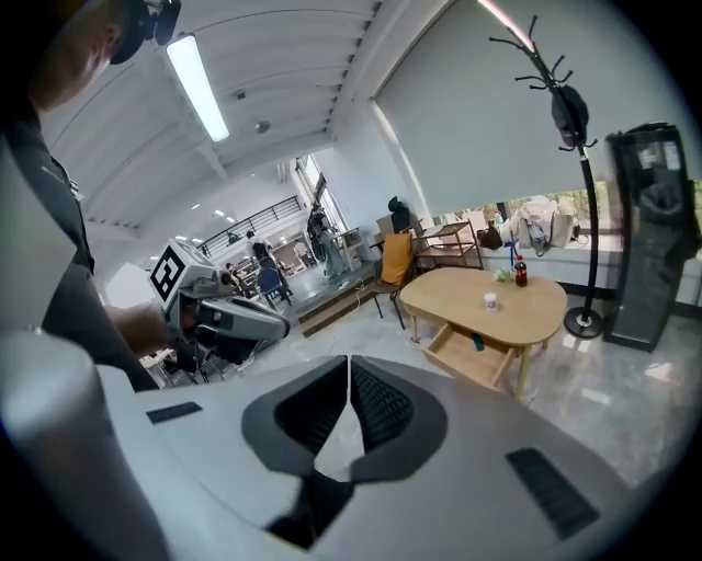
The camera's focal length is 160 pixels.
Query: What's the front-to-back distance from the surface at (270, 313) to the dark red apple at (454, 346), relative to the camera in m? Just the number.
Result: no dark red apple visible
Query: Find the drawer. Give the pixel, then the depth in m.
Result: (471, 358), 0.59 m
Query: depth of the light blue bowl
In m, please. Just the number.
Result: not in frame
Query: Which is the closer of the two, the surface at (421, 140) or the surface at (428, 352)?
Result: surface at (428, 352)
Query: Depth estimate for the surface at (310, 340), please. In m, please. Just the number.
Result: 2.04
